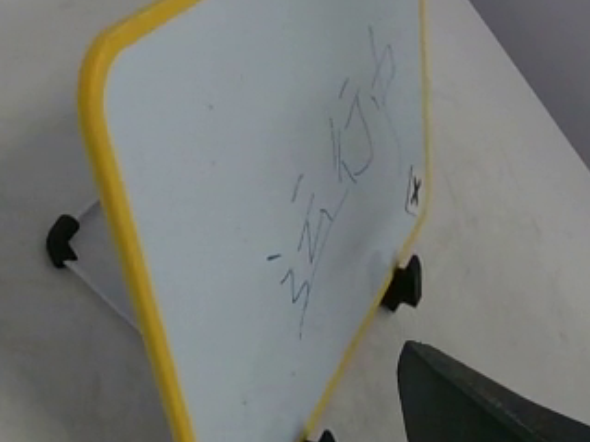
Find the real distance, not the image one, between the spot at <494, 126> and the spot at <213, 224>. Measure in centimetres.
I'd say 50.2 centimetres.

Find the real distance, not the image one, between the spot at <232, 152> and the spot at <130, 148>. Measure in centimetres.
I'd say 5.6 centimetres.

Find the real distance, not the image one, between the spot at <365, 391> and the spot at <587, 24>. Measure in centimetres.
I'd say 55.3 centimetres.

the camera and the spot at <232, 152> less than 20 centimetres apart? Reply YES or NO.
NO

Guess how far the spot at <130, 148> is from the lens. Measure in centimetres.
Its depth is about 19.5 centimetres.

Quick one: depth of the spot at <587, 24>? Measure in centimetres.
80.1 centimetres.

